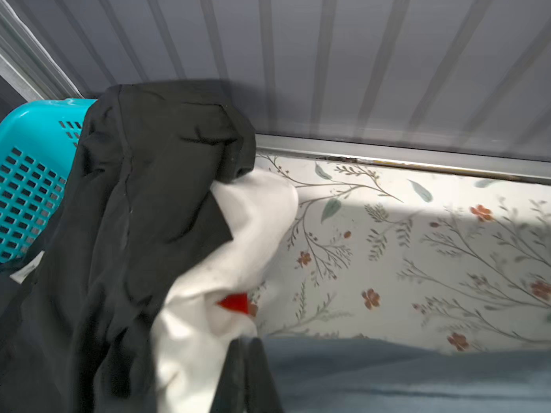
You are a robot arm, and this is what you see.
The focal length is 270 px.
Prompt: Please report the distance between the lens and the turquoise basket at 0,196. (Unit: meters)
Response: 0.240 meters

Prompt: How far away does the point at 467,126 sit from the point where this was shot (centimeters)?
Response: 32.5 centimeters

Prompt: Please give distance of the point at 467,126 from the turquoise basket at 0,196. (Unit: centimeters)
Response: 50.7 centimeters

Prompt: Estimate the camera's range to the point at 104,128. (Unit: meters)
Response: 0.242 meters

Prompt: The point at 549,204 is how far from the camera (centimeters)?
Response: 30.4 centimeters

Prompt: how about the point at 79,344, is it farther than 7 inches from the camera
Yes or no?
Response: no

